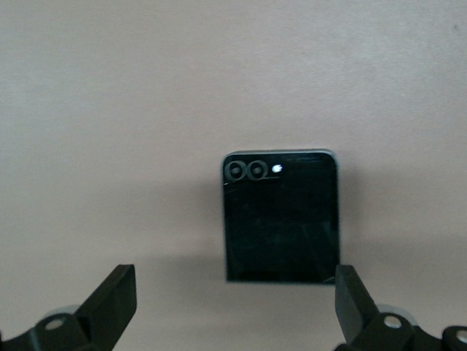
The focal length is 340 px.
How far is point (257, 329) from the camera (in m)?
0.227
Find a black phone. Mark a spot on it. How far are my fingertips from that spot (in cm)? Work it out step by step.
Where the fingertips would meet: pixel (235, 273), depth: about 16.4 cm
Black phone: pixel (281, 193), depth: about 20.3 cm
Ahead = object depth - fingertip depth = 20.3 - 16.4 = 3.9 cm
Right of the fingertips: about 2.5 cm
Down from the fingertips: about -3.3 cm
Straight-line distance = sqrt(ahead^2 + right^2 + down^2) = sqrt(3.9^2 + 2.5^2 + (-3.3)^2) = 5.7 cm
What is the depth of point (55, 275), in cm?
24.9
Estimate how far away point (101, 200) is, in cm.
23.8
